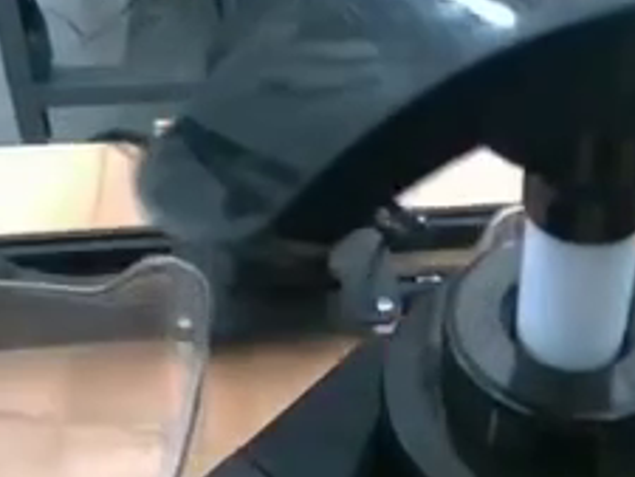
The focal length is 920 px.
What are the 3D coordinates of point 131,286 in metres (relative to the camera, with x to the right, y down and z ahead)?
(-0.099, 0.026, 0.516)

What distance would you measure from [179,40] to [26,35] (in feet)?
1.390

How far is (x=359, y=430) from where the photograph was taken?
0.258 ft

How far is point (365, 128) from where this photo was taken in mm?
61

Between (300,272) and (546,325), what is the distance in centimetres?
45.1

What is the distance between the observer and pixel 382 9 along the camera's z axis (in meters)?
0.066

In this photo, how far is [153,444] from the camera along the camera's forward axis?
471 millimetres

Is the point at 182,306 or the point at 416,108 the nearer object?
the point at 416,108

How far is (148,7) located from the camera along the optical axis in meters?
2.242

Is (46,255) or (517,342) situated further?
(46,255)

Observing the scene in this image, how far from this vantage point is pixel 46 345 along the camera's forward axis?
0.519 meters

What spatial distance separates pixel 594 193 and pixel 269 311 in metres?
0.466

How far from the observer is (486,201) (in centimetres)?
59.0

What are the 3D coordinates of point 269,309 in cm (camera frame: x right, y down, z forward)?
(-2.5, 4.0, 52.6)

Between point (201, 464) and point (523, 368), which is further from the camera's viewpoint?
point (201, 464)

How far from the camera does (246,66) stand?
71mm

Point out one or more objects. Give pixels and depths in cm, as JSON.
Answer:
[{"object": "black pump cap", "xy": [574, 342], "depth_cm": 7.5}]
